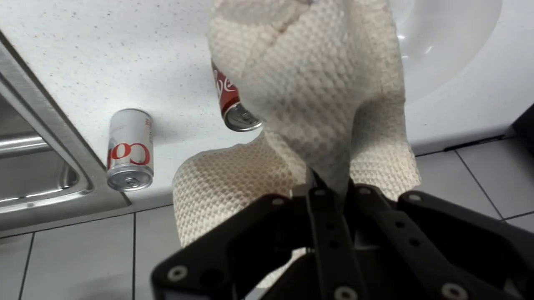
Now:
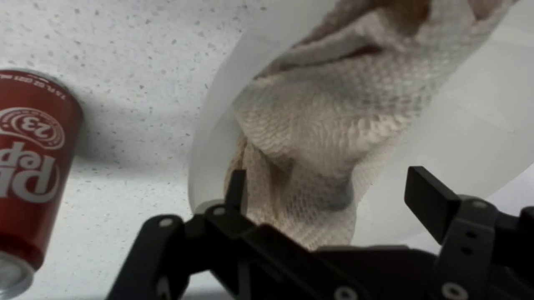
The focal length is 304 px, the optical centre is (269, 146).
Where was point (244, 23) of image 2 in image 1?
out of view
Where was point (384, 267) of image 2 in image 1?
on the gripper
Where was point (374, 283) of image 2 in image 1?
on the gripper
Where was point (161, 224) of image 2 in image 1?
on the gripper
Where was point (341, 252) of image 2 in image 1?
on the gripper
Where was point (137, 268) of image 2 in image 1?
on the gripper
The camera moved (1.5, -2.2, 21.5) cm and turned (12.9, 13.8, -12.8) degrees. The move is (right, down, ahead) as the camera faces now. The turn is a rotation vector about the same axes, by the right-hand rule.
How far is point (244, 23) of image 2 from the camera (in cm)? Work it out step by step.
In image 1: out of view, so can't triangulate
Estimated depth ≈ 17.4 cm
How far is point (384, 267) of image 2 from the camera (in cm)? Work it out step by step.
In image 1: it moves with the camera, so can't triangulate
Estimated depth ≈ 8.6 cm
